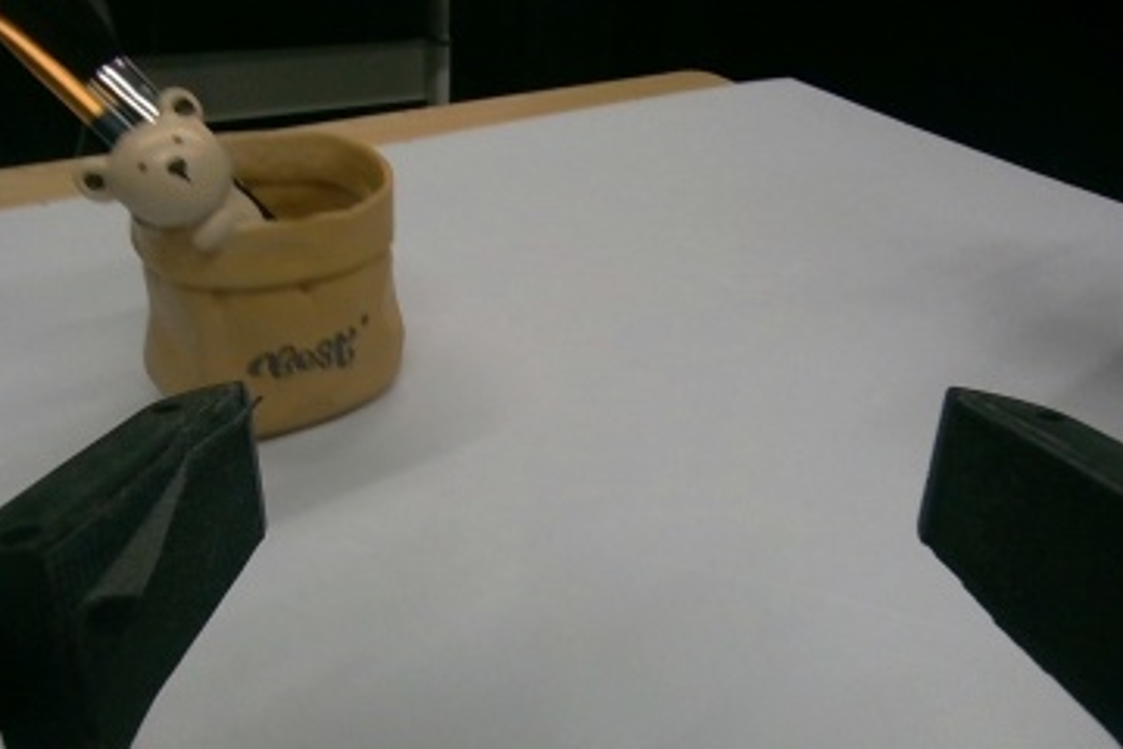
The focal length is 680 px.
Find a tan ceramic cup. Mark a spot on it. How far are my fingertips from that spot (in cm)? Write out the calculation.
Where the fingertips would meet: at (583, 420), depth ≈ 11.4 cm
Tan ceramic cup: at (272, 310), depth ≈ 19.5 cm
Ahead = object depth - fingertip depth = 19.5 - 11.4 = 8.1 cm
Right of the fingertips ≈ -8.3 cm
Down from the fingertips ≈ -2.6 cm
Straight-line distance = √(ahead² + right² + down²) = √(8.1² + (-8.3)² + (-2.6)²) = 11.9 cm
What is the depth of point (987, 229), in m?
0.412
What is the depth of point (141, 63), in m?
1.420
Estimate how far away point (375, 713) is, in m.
0.161
